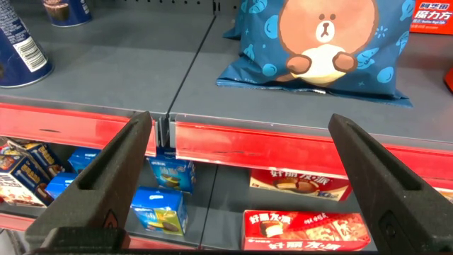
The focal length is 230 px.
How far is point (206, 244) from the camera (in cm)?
54.6
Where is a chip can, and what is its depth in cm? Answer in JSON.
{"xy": [25, 66], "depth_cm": 28.1}
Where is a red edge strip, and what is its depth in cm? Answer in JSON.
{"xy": [65, 127], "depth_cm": 26.4}
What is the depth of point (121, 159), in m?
0.085
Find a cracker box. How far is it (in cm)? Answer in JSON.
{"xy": [158, 205], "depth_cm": 48.6}
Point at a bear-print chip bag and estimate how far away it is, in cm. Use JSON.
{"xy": [323, 45], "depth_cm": 22.0}
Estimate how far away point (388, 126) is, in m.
0.225
